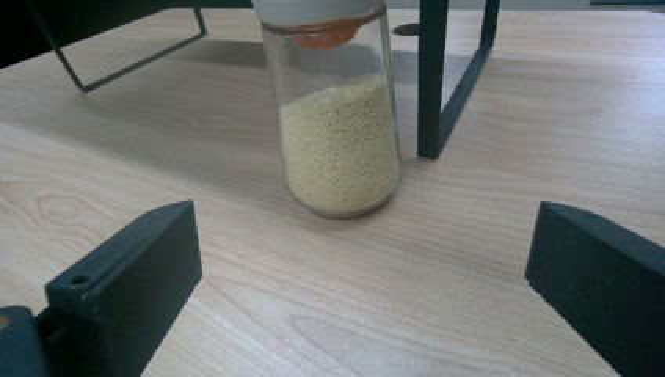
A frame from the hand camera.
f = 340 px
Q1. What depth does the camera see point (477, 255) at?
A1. ~6.2 inches

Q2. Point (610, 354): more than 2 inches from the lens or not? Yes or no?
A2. yes

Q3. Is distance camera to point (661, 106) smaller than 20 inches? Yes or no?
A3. yes

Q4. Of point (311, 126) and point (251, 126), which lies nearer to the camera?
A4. point (311, 126)

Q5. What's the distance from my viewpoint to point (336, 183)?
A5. ~6.5 inches

